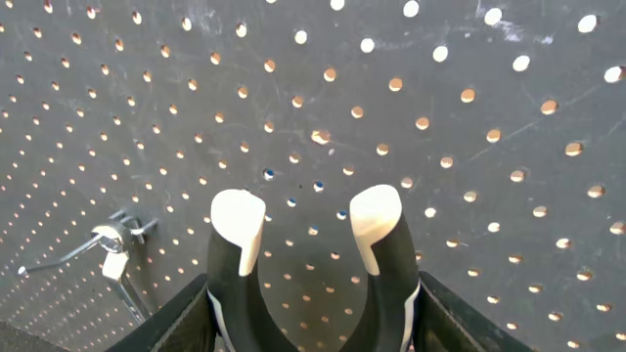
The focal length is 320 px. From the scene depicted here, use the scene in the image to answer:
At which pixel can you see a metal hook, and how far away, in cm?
(109, 242), 19.1 cm

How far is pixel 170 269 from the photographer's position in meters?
0.223

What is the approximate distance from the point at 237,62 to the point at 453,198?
0.110 m

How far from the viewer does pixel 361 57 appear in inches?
4.82

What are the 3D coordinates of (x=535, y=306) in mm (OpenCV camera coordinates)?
(105, 59, 144)

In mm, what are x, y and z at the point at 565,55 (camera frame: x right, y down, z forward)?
(85, -40, 102)

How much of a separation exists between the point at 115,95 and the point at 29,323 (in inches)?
14.02

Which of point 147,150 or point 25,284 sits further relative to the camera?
point 25,284

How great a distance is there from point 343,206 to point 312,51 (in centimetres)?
7.2

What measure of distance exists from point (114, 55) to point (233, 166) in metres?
0.082

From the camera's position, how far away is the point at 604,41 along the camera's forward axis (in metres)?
0.098

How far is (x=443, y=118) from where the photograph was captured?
0.122 metres

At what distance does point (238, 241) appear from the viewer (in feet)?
0.255

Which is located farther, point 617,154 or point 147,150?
point 147,150

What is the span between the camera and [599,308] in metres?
0.136

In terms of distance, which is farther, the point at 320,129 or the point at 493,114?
the point at 320,129

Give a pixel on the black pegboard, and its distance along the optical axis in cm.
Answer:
(469, 157), 12.5 cm

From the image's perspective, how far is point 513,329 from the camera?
15.4 centimetres

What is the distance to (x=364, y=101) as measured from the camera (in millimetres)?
129
